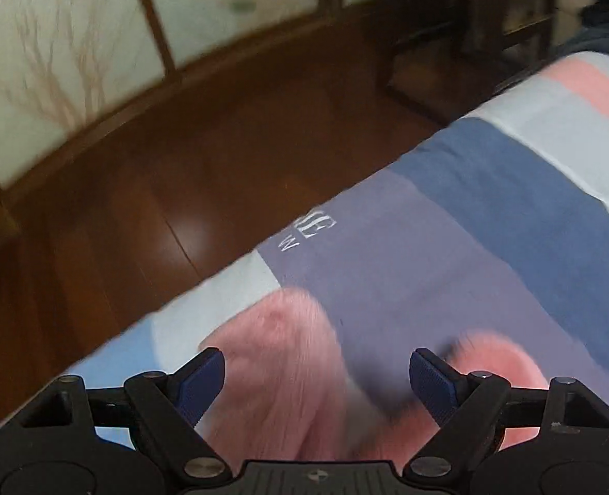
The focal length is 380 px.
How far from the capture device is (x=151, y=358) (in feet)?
0.905

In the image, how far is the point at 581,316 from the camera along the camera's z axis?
250 mm

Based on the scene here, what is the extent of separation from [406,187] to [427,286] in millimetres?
101

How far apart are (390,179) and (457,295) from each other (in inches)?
5.01

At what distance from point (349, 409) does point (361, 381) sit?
2.2 centimetres

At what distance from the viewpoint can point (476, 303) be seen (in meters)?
0.270

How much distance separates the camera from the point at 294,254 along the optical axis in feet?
1.026

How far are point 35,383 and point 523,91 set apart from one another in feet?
4.166

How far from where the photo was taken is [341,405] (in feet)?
0.785

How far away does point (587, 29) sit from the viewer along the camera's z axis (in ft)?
1.818

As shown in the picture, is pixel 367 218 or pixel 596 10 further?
pixel 596 10

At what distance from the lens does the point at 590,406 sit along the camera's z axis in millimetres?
66

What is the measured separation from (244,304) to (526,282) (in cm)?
22.7

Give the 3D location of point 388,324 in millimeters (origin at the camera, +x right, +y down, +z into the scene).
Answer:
(61, 55, 271)

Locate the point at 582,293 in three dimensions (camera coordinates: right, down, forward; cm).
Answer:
(23.3, 3.5, 26.0)

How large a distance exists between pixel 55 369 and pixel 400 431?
1008mm

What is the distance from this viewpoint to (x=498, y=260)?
11.32 inches

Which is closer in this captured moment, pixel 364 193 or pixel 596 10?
pixel 364 193

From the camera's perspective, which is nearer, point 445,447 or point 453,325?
point 445,447

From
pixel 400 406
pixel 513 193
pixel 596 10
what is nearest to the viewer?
pixel 400 406

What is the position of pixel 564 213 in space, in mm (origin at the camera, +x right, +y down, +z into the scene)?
(246, -35, 304)

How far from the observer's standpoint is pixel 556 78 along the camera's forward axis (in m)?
0.433

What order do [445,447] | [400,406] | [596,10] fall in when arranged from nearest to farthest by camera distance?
[445,447]
[400,406]
[596,10]
